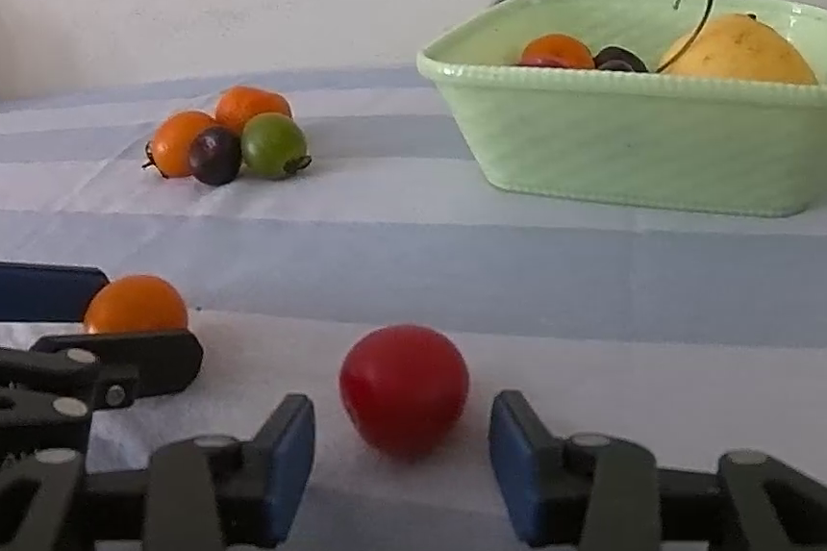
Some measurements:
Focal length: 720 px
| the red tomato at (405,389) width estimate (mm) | 27 |
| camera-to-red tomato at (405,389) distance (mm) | 138 |
